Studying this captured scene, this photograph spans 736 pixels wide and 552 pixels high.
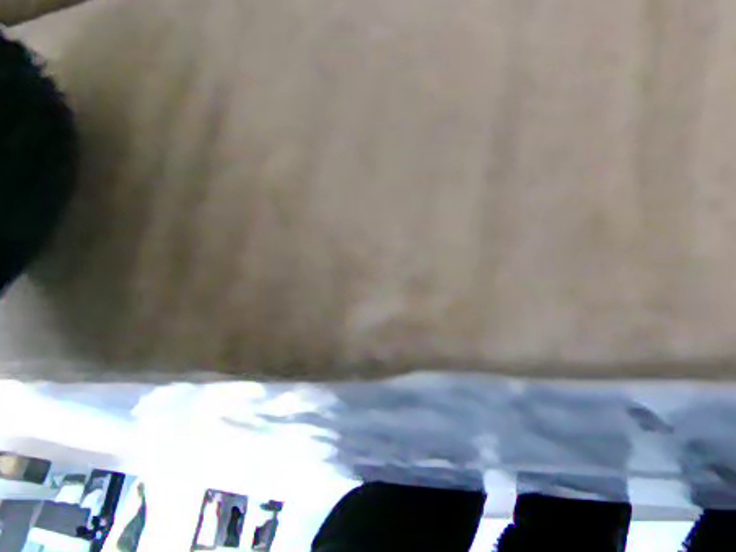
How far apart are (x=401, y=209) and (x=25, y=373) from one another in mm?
46

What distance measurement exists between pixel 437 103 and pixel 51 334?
4.7cm

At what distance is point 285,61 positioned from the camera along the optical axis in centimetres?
7.8

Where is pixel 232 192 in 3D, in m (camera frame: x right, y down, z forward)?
(-0.011, -0.007, 0.079)

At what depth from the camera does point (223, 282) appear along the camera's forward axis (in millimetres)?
77

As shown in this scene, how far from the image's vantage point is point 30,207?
3.29 inches

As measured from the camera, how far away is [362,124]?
2.77 inches

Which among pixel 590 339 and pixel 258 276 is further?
pixel 258 276

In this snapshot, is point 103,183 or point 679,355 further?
point 103,183

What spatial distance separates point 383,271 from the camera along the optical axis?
0.217 ft

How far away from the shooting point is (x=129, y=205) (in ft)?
0.287

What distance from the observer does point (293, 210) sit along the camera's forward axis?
0.073 meters

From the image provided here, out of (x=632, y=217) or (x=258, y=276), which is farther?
(x=258, y=276)

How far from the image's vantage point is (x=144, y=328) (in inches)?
3.25

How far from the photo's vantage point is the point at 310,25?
0.253ft

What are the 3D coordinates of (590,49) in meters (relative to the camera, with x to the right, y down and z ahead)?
(0.015, -0.015, 0.058)

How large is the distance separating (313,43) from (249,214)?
0.015m

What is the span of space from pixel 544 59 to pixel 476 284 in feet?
0.054

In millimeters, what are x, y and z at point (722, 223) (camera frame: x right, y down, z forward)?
(21, -3, 50)
